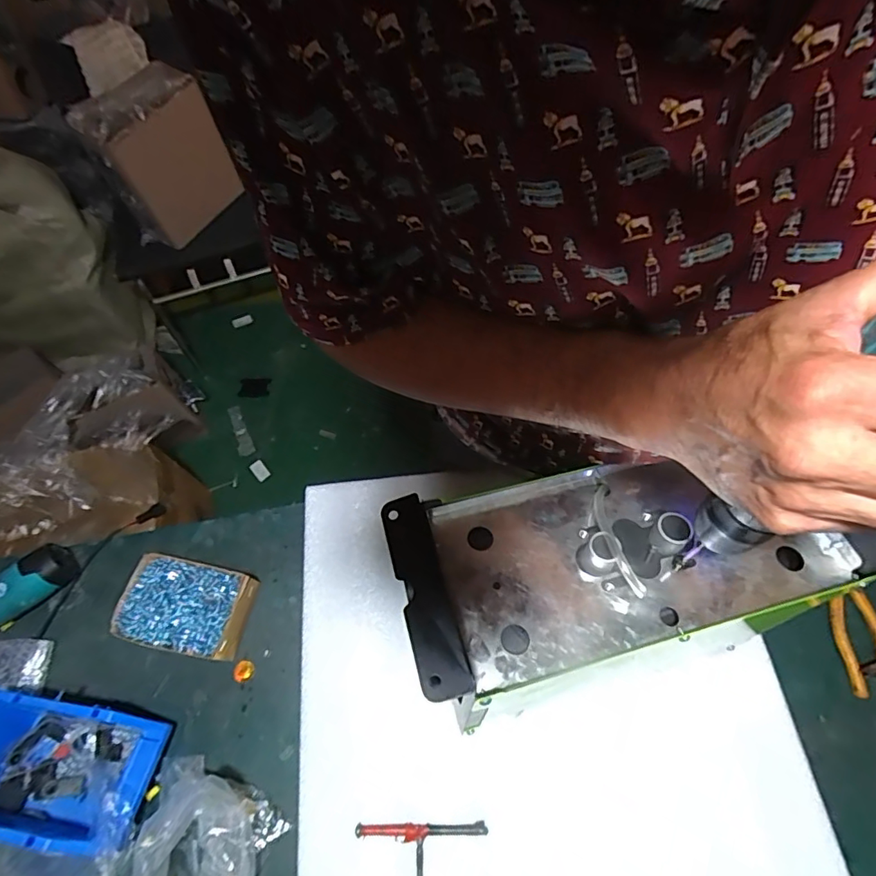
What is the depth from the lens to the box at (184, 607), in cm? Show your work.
Edges: (122, 591), (247, 620)
Real size across the line of sight ≈ 15.2 cm
Apparent size = √((247 - 122)² + (620 - 591)²) = 128 px
Focal length ≈ 500 px
Depth = focal length × real size / apparent size = 500 × 15.2 / 128 = 59.4 cm
